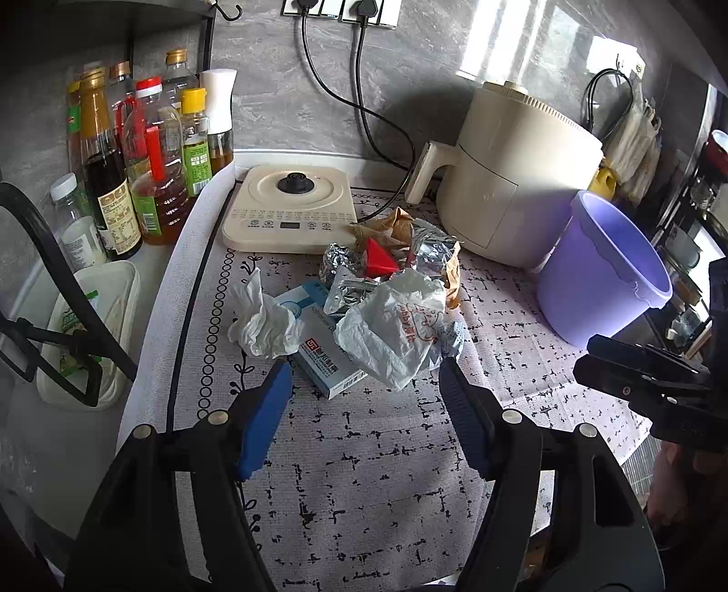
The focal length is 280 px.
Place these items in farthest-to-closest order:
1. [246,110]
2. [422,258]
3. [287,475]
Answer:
[246,110] → [422,258] → [287,475]

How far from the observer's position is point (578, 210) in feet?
0.82

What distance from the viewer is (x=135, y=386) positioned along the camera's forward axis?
0.15 m

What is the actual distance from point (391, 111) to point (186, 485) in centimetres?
56.6

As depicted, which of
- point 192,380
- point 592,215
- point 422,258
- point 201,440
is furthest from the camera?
point 592,215

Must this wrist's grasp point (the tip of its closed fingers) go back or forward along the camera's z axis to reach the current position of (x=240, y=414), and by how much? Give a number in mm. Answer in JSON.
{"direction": "back", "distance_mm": 54}

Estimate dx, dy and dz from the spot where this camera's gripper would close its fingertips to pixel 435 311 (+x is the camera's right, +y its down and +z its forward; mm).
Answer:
(61, -18, 99)

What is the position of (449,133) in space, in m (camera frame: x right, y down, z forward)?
(0.165, -0.303, 0.455)

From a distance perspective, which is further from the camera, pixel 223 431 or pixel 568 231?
pixel 568 231

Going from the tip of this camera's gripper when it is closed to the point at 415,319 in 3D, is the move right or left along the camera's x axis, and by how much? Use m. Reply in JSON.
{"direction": "right", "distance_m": 0.043}

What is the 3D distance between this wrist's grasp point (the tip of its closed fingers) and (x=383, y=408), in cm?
11.6

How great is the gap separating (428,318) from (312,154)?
376 millimetres

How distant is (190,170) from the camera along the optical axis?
31.2cm

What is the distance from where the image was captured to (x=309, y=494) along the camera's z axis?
16.3 cm

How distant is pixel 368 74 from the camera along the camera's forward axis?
35.8 cm

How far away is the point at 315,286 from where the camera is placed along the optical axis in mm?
274

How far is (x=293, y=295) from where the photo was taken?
262 mm

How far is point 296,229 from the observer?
1.068 ft

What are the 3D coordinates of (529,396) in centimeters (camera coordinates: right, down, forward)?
(18.3, 11.5, 25.2)

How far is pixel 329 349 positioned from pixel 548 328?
311mm

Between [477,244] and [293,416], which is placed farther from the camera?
[477,244]

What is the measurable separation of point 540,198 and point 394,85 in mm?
299

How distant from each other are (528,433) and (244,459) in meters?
0.08

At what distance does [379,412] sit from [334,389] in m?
0.04

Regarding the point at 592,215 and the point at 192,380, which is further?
the point at 592,215

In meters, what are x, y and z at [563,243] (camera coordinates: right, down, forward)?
(0.270, -0.065, 0.303)

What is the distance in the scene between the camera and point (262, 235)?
12.04 inches
